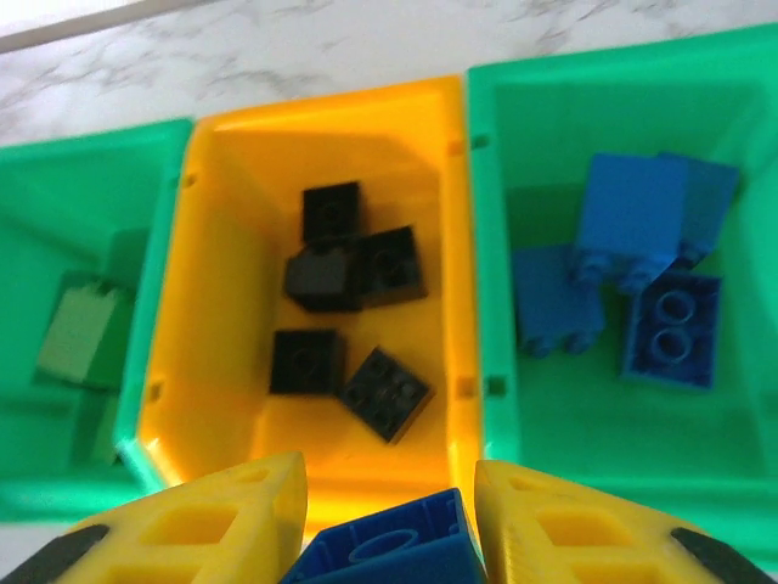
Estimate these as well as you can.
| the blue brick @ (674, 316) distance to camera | 8 in. |
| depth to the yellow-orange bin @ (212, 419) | 8 in. |
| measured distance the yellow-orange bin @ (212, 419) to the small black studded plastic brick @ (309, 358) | 2 in. |
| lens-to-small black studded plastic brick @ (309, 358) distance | 9 in. |
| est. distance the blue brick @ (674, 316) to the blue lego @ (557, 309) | 2 in. |
